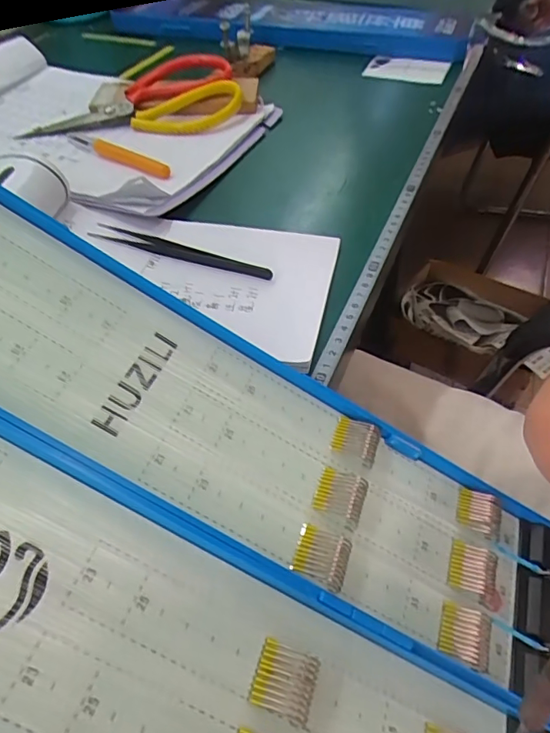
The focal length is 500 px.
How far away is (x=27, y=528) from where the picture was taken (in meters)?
0.17

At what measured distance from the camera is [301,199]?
38.4cm

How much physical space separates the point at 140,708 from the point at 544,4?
119.1 cm

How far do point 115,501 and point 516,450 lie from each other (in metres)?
0.26

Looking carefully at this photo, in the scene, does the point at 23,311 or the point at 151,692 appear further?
the point at 23,311

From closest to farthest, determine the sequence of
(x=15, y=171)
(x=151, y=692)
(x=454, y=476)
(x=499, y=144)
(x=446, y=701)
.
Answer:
1. (x=151, y=692)
2. (x=446, y=701)
3. (x=454, y=476)
4. (x=15, y=171)
5. (x=499, y=144)

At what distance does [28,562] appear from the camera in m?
0.16

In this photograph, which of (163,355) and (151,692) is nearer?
(151,692)

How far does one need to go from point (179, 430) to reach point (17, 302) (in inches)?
3.33

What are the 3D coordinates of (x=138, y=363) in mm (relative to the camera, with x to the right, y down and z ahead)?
(-59, -1, 217)

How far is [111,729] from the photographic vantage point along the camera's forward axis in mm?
150

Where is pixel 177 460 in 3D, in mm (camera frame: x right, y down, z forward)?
(-39, 38, 203)

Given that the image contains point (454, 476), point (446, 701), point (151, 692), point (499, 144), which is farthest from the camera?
point (499, 144)

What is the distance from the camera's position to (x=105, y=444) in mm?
194

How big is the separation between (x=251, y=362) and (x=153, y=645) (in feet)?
0.41

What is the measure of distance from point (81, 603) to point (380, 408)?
0.24 metres

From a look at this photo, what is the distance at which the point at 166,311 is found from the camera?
23.7 cm

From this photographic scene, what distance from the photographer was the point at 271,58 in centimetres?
60.0

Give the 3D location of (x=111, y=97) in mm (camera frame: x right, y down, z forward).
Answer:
(-156, -258, 483)

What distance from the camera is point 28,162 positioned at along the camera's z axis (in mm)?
341

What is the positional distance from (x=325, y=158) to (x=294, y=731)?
0.41 meters

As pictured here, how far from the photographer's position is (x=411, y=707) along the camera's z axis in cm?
19.0

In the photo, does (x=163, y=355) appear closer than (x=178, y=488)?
No
